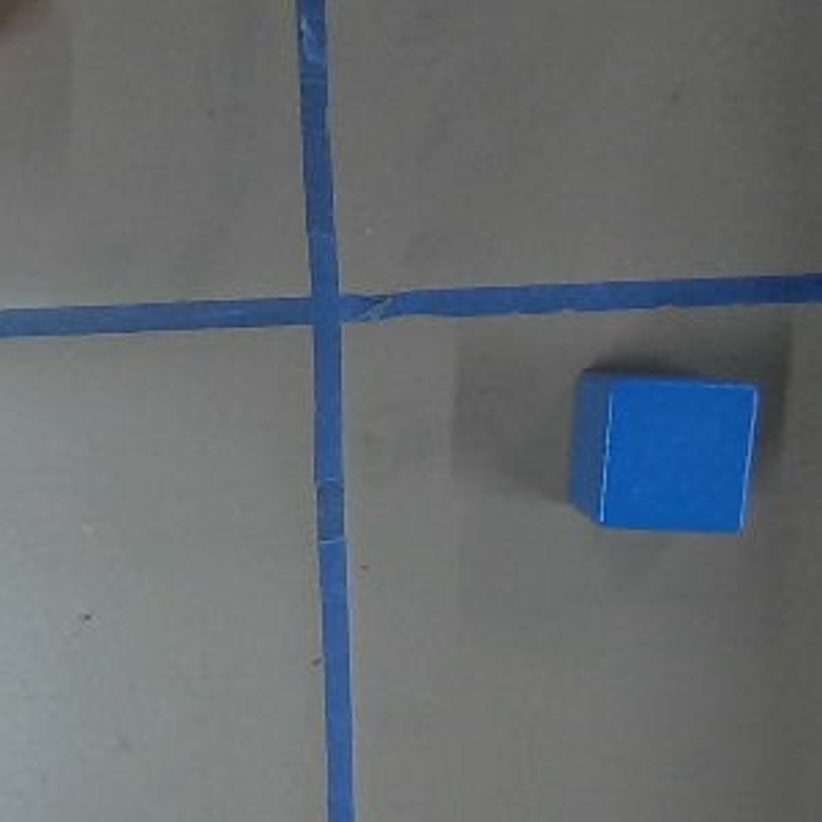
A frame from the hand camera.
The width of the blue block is 59 mm.
